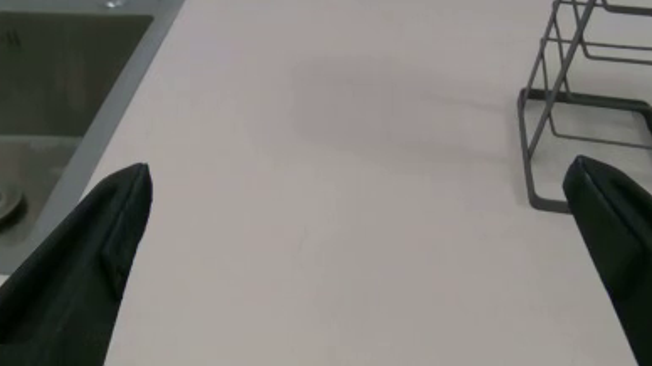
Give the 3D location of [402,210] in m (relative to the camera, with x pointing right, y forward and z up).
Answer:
(0.058, 0.422, -0.022)

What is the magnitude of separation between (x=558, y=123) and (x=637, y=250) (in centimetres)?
43.9

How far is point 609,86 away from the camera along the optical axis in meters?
0.561

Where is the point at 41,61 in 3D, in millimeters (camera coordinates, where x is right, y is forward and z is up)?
(-345, 673, 147)

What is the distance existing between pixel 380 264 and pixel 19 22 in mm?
535

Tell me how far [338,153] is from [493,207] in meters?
0.134

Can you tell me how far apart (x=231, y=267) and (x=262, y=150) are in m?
0.128

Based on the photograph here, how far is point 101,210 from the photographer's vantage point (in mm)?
109

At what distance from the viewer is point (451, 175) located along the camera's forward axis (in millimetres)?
453

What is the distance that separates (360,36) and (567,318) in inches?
15.18

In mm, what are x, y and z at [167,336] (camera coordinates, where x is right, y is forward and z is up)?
(-99, 339, -96)

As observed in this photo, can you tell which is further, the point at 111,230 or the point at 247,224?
the point at 247,224

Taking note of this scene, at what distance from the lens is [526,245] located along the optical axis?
399 millimetres

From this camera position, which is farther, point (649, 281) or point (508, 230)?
point (508, 230)

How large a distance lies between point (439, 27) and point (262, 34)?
20.0 centimetres

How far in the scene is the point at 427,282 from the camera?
1.222 ft

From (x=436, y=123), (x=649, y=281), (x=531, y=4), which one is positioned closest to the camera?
(x=649, y=281)

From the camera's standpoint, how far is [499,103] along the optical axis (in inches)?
20.84

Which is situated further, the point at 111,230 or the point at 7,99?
the point at 7,99

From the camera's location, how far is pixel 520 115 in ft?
1.662

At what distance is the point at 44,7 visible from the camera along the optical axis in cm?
65.2

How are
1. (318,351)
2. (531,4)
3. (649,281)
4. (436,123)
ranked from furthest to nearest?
1. (531,4)
2. (436,123)
3. (318,351)
4. (649,281)

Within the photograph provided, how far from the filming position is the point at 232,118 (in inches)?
19.86
